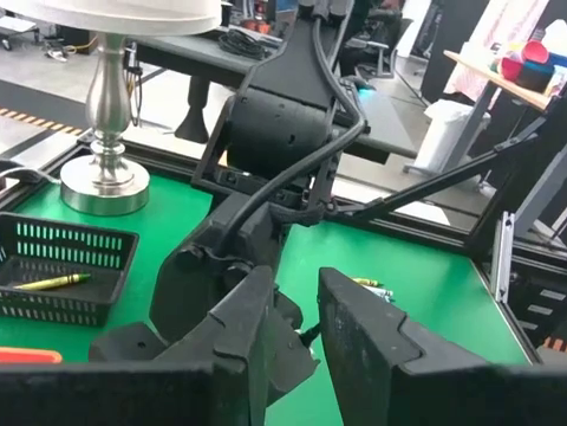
depth difference (the spot at pixel (539, 200) farther than the spot at pixel (382, 140)): 1.28 m
the spot at pixel (189, 137) camera distance: 2.80 m
range to the black tray seen at (36, 266): 0.42 m
the spot at pixel (538, 88) or the spot at pixel (506, 317) nearer camera: the spot at pixel (506, 317)
